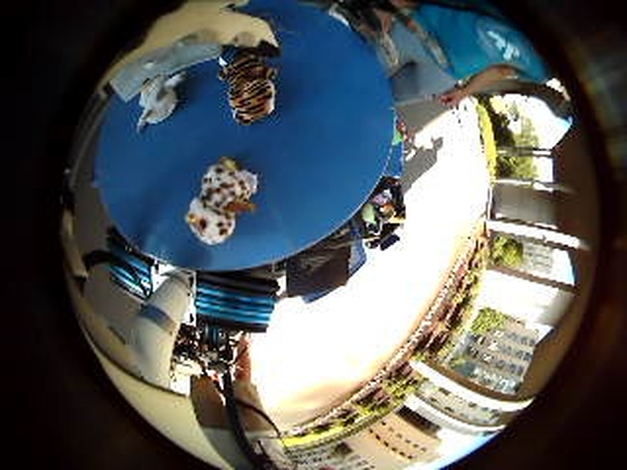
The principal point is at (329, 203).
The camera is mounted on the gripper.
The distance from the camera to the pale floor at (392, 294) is 231.6 centimetres.
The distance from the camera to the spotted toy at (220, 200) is 20.3 centimetres.
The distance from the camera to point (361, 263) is 90.3 centimetres.
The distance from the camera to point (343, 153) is 38.6 centimetres.
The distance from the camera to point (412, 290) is 265.8 centimetres.
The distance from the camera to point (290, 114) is 30.3 centimetres.
